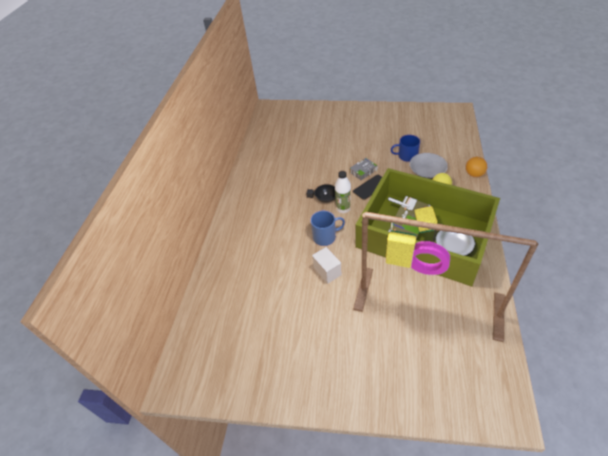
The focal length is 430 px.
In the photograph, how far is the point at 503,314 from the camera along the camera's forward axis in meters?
1.231

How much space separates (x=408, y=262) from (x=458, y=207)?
486 mm

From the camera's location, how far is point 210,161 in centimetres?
156.8

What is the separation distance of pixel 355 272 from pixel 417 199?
0.390 meters

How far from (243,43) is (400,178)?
0.936 m

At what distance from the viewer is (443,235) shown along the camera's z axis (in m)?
1.443

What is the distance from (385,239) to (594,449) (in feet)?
4.296

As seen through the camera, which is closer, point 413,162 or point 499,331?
point 499,331

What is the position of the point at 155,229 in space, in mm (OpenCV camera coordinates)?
(-406, 4, 1204)

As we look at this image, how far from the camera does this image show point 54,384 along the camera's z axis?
83.24 inches

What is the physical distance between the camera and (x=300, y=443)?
1821 mm

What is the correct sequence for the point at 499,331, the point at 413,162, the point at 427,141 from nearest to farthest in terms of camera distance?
the point at 499,331 → the point at 413,162 → the point at 427,141

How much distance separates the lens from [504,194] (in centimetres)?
265.5

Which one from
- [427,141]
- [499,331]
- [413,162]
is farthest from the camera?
[427,141]

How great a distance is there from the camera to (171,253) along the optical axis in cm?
130.4

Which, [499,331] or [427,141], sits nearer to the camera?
[499,331]

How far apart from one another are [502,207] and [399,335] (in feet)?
5.606

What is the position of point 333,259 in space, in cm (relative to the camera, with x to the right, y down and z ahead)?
(9.6, 10.1, 135.3)

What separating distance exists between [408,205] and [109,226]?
0.947 m

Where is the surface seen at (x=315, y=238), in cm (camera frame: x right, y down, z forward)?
(4.2, 3.8, 146.9)

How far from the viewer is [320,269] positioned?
4.488ft

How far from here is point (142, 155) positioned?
1124 mm
